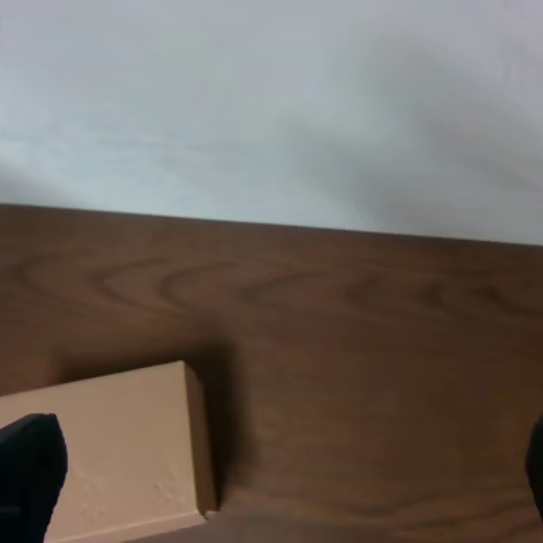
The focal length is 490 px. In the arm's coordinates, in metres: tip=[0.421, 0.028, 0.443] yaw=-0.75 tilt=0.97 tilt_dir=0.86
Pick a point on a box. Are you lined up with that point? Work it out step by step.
Box: pixel (138, 489)
Where the gripper would land if it went straight down: (319, 538)
Error right in the picture ~ -0.154 m
Error up in the picture ~ 0.033 m
Picture right, in the arm's axes = (cos(yaw), sin(yaw)) = (cos(-0.75), sin(-0.75)) = (0.732, -0.682)
Picture up, in the arm's axes = (-sin(yaw), cos(yaw)) = (0.682, 0.732)
Move = error right * picture right + error up * picture up = -0.154 * (0.732, -0.682) + 0.033 * (0.682, 0.732) = (-0.090, 0.129) m
New position = tip + move = (0.421, 0.028) + (-0.090, 0.129) = (0.331, 0.157) m
Length of the move = sqrt((-0.090)**2 + 0.129**2) = 0.157 m
Lined up (within 0.02 m)? 0.157 >= 0.02, so no
